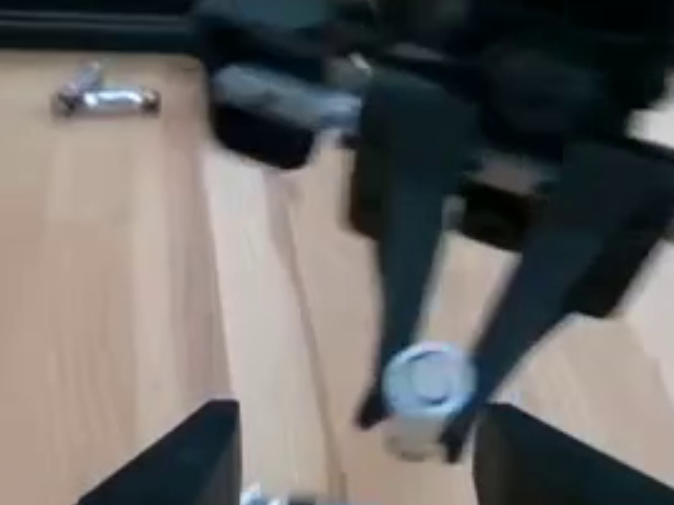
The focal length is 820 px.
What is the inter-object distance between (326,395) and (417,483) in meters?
0.062

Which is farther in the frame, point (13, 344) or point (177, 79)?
point (177, 79)

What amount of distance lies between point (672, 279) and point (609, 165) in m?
0.352

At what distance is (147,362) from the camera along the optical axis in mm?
400

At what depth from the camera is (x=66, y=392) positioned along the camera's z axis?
379 mm

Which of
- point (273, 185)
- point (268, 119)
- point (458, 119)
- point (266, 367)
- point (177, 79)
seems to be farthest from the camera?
point (177, 79)

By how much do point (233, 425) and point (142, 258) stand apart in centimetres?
36.7

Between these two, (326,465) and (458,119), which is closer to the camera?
(458,119)

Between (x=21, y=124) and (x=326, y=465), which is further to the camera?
(x=21, y=124)

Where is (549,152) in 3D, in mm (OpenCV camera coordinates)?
(53, -25, 211)

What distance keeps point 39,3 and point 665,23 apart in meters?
0.511

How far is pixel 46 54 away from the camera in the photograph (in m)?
0.576

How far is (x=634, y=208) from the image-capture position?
19.1 centimetres

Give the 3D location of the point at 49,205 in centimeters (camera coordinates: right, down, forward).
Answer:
(-16.8, -2.7, 46.8)

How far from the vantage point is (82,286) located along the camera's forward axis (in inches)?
16.86

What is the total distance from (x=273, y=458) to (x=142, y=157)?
228mm

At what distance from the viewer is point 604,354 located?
459mm

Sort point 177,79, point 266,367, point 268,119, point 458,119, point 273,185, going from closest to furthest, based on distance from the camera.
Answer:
point 458,119 < point 268,119 < point 266,367 < point 273,185 < point 177,79

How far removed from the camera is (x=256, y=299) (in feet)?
1.453

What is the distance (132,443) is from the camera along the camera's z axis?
0.366 meters

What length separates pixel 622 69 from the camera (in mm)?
207

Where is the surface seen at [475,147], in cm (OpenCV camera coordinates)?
(3.5, -2.7, 21.3)

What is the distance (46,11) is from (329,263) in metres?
0.302
